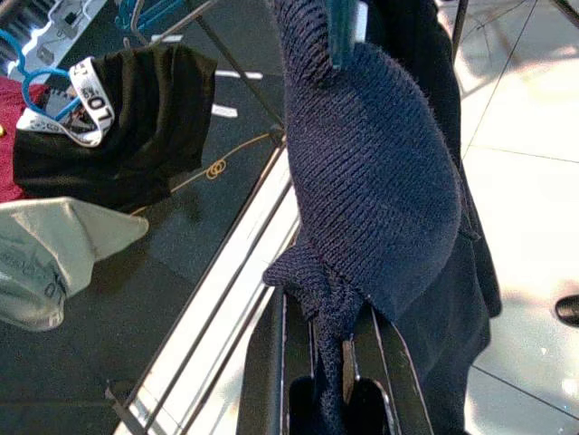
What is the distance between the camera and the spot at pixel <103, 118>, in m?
Looks like 0.510 metres.

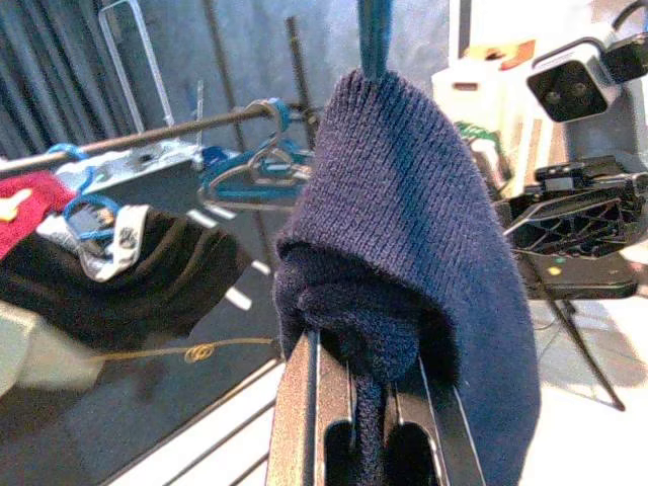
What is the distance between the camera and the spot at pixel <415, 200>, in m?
Looks like 0.077 metres.

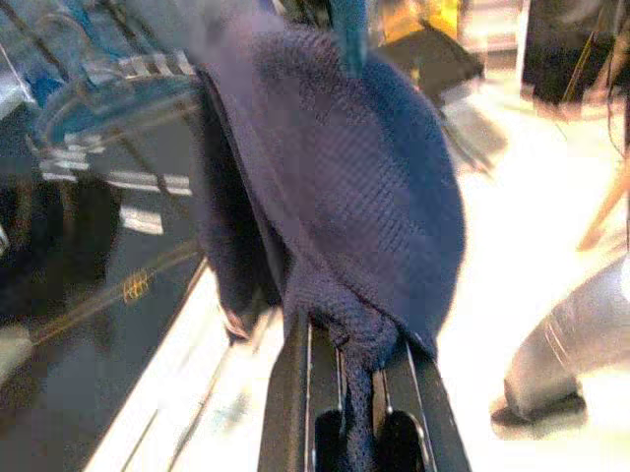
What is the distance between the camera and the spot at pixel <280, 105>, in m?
Looks like 0.081 metres.

